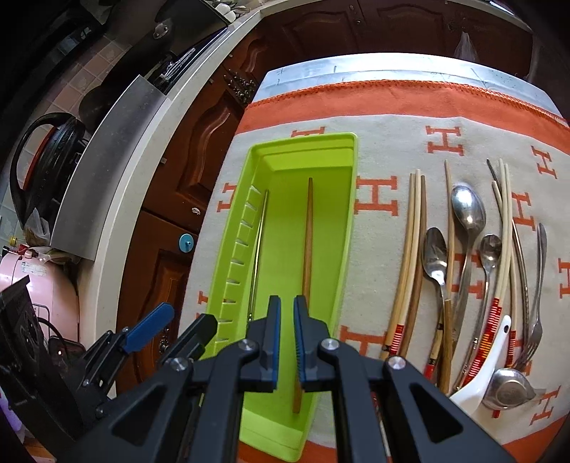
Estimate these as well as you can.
> Depth estimate for the spot at pixel 357,119, please. Use m. Number only.
0.231
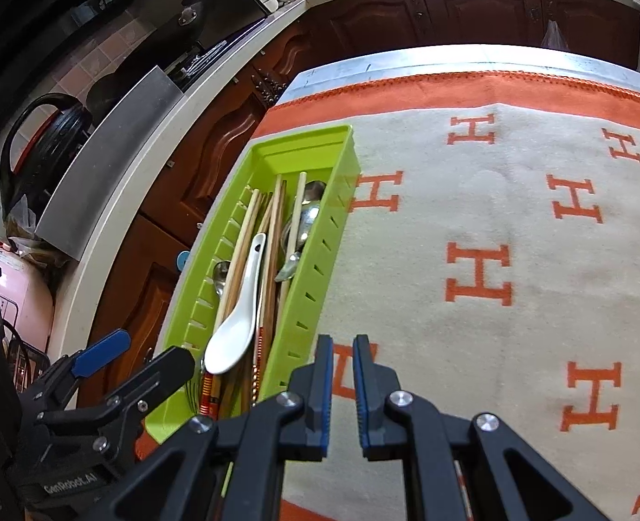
> Depth estimate for the spot at pixel 394,124, please. Use m. Number only.
0.268
